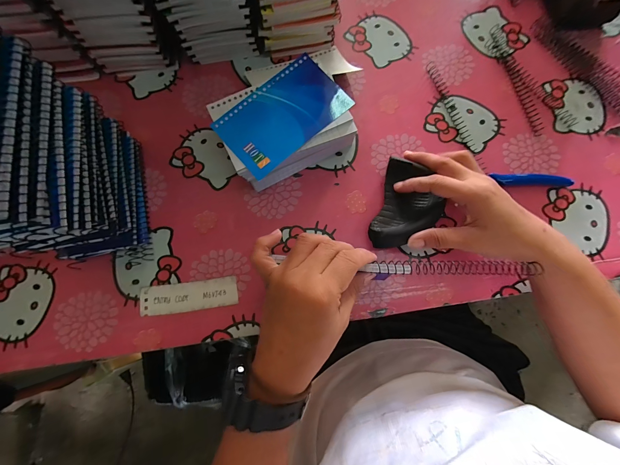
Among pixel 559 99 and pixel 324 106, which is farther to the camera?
pixel 559 99

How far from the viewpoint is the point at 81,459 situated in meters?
1.000

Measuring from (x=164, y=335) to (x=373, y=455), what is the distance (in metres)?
0.230

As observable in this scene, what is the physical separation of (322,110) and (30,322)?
0.388 m

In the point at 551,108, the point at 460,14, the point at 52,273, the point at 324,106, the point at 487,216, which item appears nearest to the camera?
the point at 487,216

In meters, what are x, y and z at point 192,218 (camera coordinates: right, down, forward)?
(-0.139, -0.017, 0.311)

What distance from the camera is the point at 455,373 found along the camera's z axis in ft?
0.974

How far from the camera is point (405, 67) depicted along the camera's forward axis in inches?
13.81

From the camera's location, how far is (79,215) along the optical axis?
21.4 cm

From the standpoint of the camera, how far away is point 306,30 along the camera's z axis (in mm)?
329

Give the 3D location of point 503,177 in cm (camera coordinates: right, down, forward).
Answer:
(22.9, -6.5, 31.2)

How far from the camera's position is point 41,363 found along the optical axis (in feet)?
0.934

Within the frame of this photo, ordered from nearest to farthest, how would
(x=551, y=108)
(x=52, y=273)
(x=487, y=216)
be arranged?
(x=487, y=216)
(x=52, y=273)
(x=551, y=108)

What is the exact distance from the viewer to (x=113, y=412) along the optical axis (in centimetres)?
102.3

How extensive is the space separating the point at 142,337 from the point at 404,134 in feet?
1.261

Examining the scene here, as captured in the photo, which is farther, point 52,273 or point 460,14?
point 460,14

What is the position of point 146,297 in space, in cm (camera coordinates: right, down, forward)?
(-18.2, 7.2, 29.4)

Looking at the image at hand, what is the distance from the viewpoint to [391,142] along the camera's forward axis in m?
0.330

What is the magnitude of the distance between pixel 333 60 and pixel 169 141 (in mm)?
237

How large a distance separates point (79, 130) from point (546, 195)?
49.1 centimetres

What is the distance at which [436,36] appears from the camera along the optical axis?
0.363m

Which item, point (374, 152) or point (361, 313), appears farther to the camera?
point (374, 152)

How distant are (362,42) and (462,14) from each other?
15.0 cm
